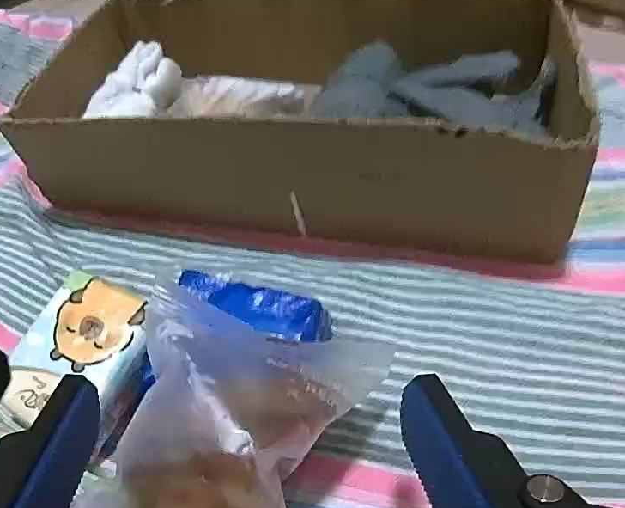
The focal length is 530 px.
Q1. Locate a white cloth and estimate the distance from the camera (inches).
A1. <135, 81>, 10.1 in

Q2. The surface at <587, 480> is how far from the camera (inches)?
A2. about 5.7 in

Q3. Locate the open cardboard box with one point.
A3. <306, 186>

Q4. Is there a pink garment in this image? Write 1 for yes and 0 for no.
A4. 0

